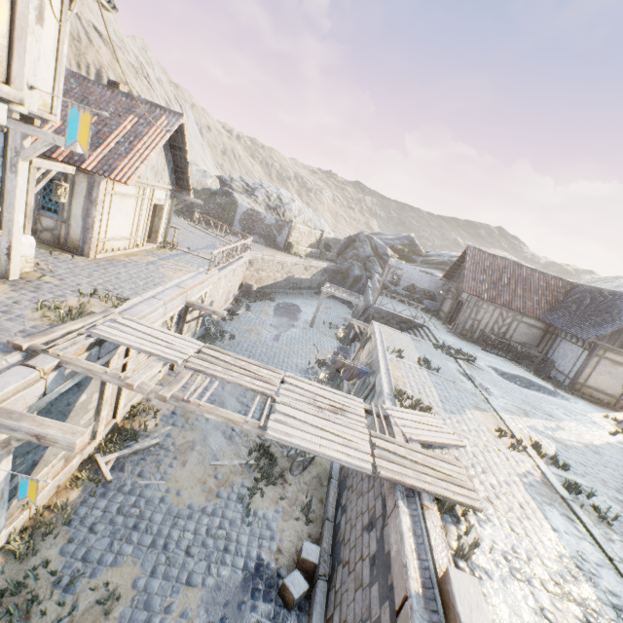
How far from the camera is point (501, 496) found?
6.50 metres

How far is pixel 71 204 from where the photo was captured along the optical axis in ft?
35.1

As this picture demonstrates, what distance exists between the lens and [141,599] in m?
5.62

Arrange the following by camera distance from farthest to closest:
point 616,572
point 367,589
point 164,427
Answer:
1. point 164,427
2. point 616,572
3. point 367,589

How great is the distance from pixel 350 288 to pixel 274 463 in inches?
1059

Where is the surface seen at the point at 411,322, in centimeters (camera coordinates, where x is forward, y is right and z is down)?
(2131, 683, 77)

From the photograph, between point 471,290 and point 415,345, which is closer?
point 415,345

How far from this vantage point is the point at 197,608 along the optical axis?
5.76m

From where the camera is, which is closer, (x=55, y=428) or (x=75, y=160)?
(x=55, y=428)

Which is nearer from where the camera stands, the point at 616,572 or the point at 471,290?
the point at 616,572

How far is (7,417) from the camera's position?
13.9 feet

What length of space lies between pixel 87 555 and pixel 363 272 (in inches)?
1277

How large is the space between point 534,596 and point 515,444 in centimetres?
514

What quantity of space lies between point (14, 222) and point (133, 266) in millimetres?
4659

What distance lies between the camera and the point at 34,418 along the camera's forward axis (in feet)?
14.3

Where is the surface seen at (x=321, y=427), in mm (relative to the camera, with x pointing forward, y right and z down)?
(6121, 201, 2286)

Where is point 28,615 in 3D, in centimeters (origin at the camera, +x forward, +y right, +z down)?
(497, -451, 486)

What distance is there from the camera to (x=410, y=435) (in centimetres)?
710

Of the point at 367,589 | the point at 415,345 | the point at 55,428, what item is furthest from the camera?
the point at 415,345

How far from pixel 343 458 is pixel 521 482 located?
488 centimetres

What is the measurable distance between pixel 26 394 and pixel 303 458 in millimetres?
6854

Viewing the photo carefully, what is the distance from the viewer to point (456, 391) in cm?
1132

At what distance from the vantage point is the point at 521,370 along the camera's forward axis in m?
18.2
